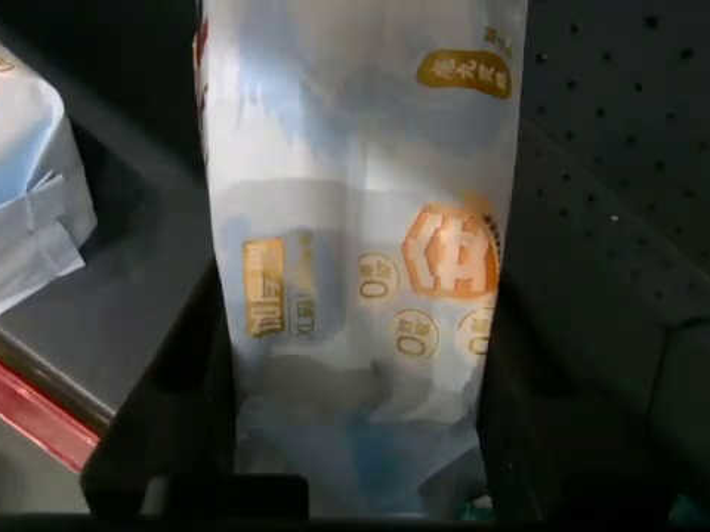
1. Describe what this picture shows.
A white plastic package with orange and gold Chinese print sits between dark gripper jaws, with another white package on a dark surface to the left and a dark perforated panel to the right.
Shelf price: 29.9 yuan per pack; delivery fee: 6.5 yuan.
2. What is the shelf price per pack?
The shelf price is 29.9 yuan per pack.
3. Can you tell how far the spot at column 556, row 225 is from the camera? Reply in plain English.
Seen from the camera, the spot at column 556, row 225 lies at a depth of 0.370 m.
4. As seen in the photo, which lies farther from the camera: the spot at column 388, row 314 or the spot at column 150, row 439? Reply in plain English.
Looking at the spot at column 388, row 314 and the spot at column 150, row 439, the one further back is the spot at column 388, row 314.
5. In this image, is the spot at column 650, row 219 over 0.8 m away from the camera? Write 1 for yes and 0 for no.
0
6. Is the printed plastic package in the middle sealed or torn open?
The package in the middle looks sealed.
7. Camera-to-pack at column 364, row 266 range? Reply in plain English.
Along the camera's viewing axis, the pack at column 364, row 266 is 0.093 m out.
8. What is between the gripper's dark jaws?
A white printed plastic package
